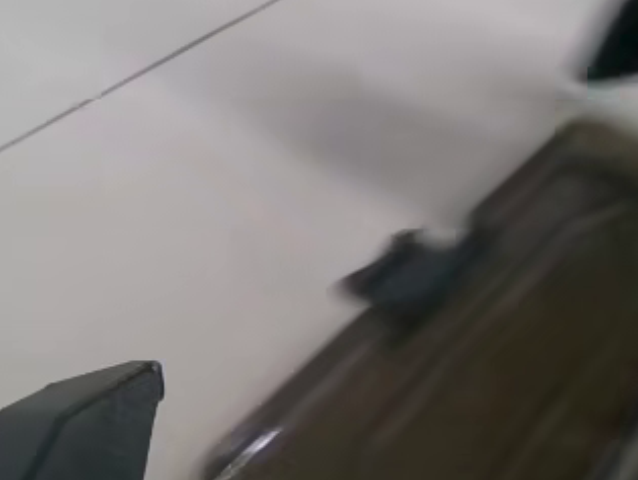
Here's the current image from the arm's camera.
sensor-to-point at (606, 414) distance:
0.21 meters
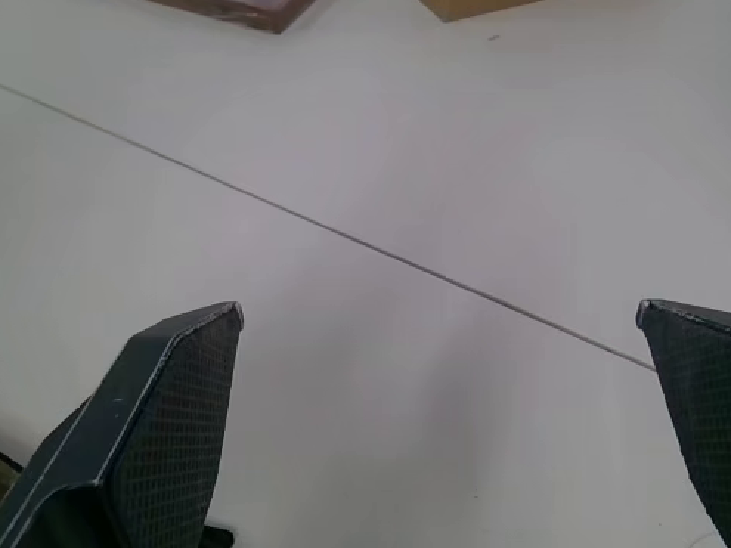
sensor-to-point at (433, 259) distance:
0.27 meters
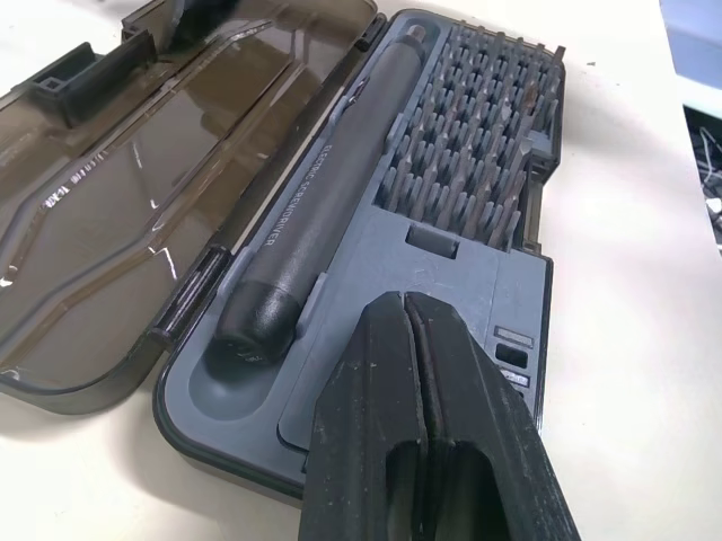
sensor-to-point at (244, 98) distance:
0.17 meters
